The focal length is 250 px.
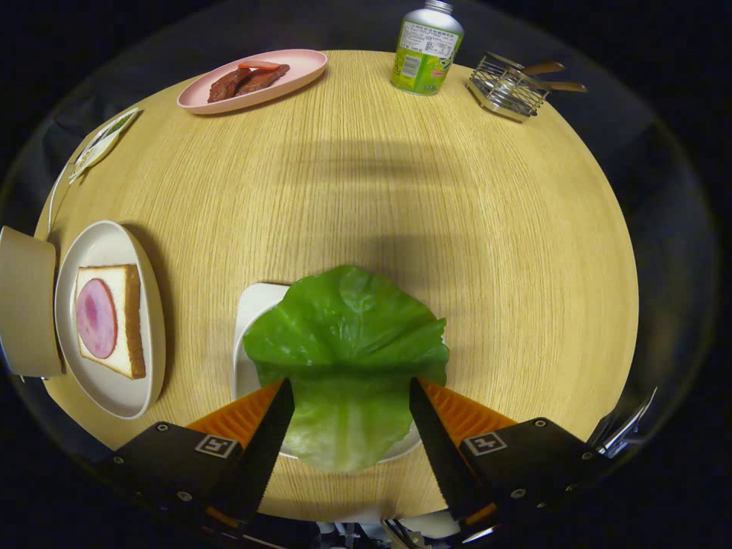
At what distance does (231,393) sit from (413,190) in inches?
8.81

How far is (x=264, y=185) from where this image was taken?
17.8 centimetres

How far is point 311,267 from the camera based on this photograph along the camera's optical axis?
16.7 centimetres

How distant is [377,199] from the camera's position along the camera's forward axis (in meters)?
0.180

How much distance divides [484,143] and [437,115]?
0.204 ft

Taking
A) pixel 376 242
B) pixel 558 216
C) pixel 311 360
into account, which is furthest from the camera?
pixel 558 216

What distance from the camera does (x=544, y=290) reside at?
173 mm

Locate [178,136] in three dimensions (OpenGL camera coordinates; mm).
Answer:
(-222, 198, -189)

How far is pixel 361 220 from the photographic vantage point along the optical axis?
6.91 inches

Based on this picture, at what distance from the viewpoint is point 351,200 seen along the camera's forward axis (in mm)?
179

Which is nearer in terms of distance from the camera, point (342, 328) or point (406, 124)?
point (342, 328)

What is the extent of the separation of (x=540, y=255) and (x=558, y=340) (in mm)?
87

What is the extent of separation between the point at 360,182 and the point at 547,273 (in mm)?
180

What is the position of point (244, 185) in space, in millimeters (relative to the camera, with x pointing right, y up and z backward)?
(-99, 86, -178)

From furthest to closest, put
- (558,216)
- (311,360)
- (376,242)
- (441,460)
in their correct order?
(558,216) → (376,242) → (311,360) → (441,460)

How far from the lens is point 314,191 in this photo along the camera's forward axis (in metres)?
0.179

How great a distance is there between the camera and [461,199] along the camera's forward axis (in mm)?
185

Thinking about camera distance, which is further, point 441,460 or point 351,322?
point 351,322

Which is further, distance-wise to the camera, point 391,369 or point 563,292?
point 563,292

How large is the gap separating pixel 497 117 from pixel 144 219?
0.424 meters

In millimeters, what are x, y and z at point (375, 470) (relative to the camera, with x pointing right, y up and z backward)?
(11, -177, -139)

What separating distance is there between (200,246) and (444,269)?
7.34 inches

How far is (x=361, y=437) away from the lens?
0.124 m
